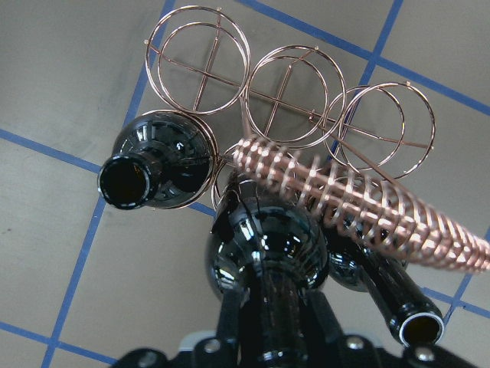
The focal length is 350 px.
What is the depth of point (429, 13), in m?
0.398
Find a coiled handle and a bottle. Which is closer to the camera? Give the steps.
Coiled handle: pixel (373, 211), depth ≈ 10.4 cm
Bottle: pixel (161, 165), depth ≈ 18.7 cm
Depths: 10.4 < 18.7
Closer: coiled handle
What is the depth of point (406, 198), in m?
0.106
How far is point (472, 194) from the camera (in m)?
0.441
